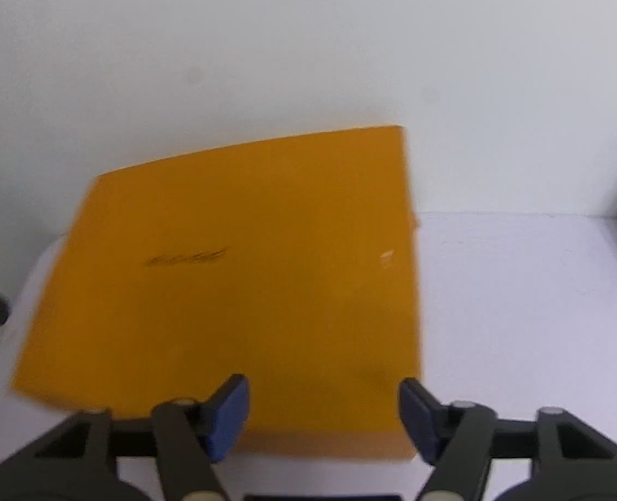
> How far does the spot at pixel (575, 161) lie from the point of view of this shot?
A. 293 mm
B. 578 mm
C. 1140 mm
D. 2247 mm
A. 293 mm
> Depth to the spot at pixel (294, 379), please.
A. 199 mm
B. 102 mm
A. 199 mm
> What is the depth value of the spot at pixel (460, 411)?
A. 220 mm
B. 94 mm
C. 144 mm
B. 94 mm
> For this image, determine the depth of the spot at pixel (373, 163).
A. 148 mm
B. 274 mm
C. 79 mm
B. 274 mm
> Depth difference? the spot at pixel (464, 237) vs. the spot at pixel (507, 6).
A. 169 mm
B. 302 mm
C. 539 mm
A. 169 mm
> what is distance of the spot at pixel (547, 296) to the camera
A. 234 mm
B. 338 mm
B. 338 mm
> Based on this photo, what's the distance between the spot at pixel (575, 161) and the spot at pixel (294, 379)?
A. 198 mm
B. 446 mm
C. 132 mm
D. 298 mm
D. 298 mm
